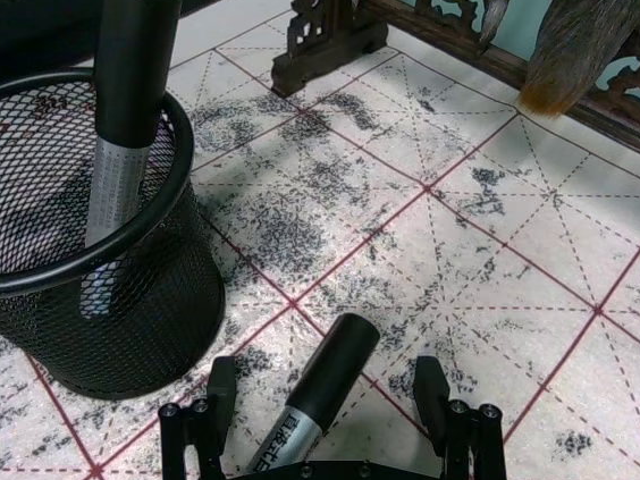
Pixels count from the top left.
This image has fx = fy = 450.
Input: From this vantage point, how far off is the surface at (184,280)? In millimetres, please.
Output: 152
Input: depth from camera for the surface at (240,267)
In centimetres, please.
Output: 21.3
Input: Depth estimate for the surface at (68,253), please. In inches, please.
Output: 8.4
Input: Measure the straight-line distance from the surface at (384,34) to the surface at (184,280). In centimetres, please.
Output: 24.7
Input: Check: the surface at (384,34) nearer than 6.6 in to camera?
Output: No
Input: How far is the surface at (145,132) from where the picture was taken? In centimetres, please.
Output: 13.3
